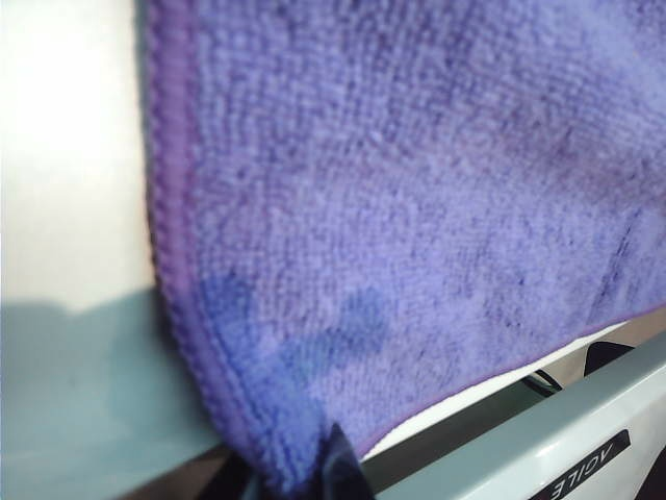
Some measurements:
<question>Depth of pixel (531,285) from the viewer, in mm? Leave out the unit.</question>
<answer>140</answer>
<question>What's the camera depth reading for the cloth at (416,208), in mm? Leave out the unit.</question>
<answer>100</answer>
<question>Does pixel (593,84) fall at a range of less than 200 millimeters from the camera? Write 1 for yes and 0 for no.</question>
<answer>1</answer>
